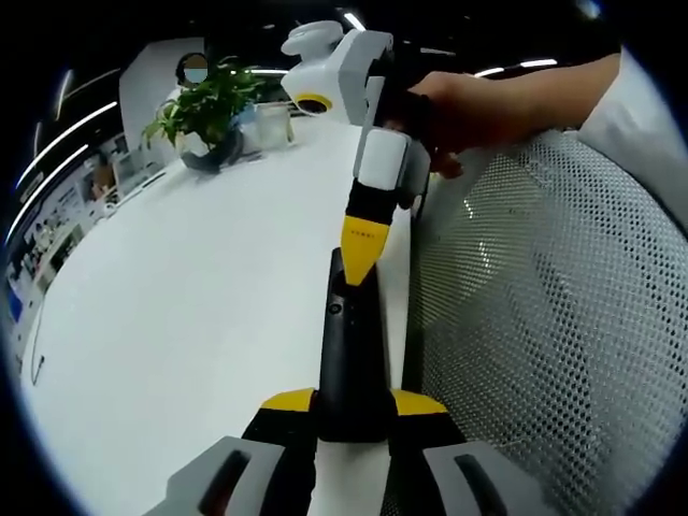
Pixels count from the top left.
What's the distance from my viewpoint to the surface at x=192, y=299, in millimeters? 176
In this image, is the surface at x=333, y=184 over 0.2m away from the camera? yes
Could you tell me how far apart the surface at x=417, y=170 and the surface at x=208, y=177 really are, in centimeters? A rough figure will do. 53
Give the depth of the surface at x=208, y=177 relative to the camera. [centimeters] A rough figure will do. 43
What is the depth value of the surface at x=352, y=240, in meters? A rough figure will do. 0.13
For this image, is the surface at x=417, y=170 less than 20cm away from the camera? yes
